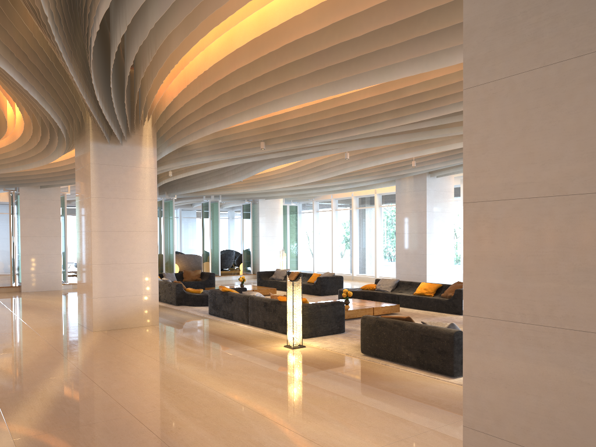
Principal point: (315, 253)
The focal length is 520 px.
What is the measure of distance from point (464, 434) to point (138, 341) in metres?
6.88

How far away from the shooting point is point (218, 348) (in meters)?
8.02

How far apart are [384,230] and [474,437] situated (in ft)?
57.7

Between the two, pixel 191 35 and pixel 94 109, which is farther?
pixel 94 109

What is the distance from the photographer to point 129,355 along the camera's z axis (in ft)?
24.8

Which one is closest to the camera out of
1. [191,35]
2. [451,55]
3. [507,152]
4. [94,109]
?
[507,152]

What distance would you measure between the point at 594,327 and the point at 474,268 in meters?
0.68

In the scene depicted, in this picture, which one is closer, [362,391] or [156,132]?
[362,391]

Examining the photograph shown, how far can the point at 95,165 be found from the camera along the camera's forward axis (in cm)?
959

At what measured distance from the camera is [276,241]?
76.3 ft

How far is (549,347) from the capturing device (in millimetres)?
2483

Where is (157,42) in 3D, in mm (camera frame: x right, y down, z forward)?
(-1714, -2283, 5582)

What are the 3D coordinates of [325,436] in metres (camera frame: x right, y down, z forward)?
(0.08, 1.56, 4.41)

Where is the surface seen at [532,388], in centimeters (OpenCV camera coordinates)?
(108, 67, 256)

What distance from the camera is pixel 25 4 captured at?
4.91 m

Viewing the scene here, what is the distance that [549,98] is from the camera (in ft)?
8.07

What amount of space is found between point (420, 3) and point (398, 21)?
1.68ft

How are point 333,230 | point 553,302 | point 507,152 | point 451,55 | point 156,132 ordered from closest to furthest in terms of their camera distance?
1. point 553,302
2. point 507,152
3. point 451,55
4. point 156,132
5. point 333,230

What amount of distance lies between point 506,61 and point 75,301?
47.0 feet

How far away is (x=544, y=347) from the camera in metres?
2.50

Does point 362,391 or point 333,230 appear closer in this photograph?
point 362,391

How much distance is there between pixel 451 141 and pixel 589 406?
8.62 metres

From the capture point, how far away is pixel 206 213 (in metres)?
22.0
